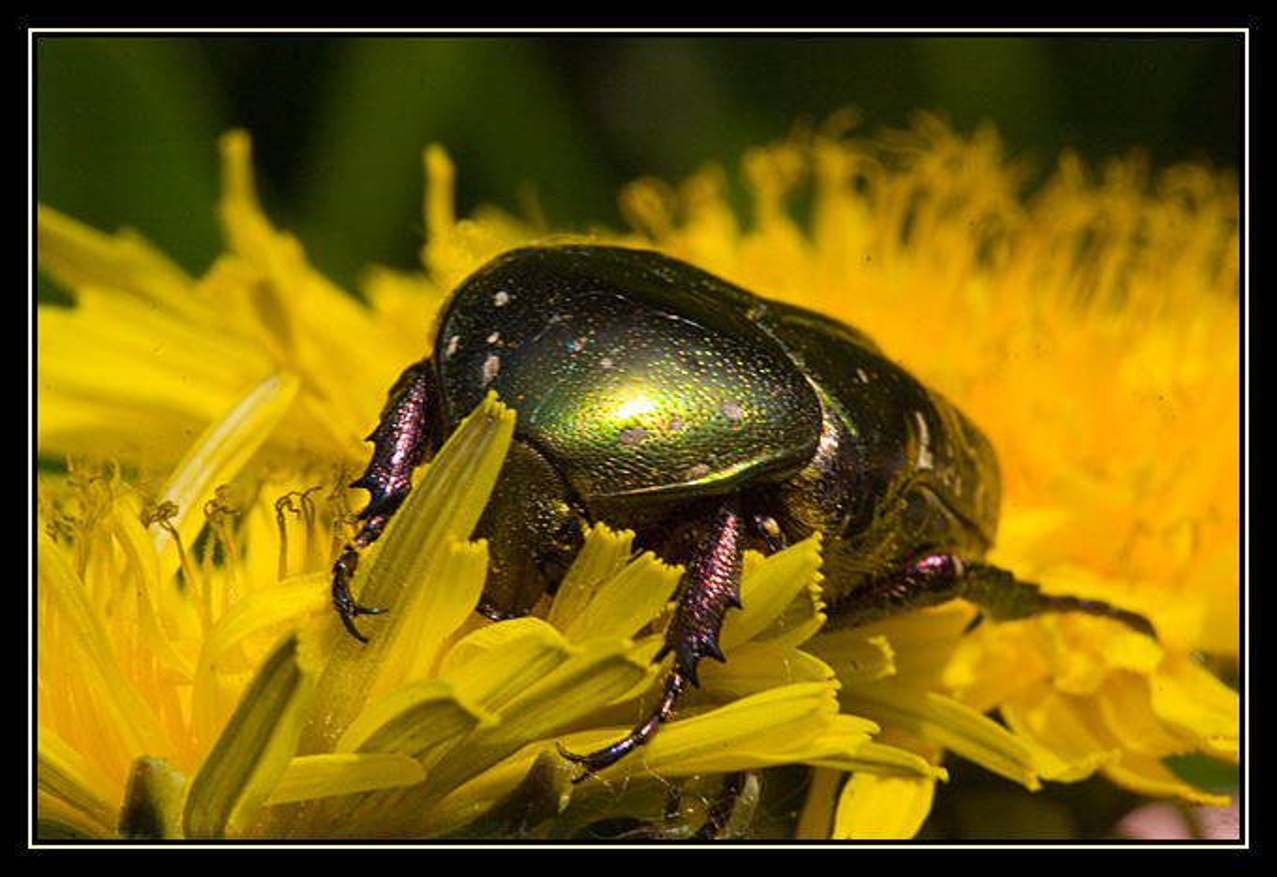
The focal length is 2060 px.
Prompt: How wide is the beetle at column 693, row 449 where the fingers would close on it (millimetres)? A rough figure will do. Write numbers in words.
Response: Twelve millimetres.

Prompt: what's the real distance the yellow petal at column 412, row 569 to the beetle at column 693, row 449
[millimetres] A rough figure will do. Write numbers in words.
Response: Seven millimetres.

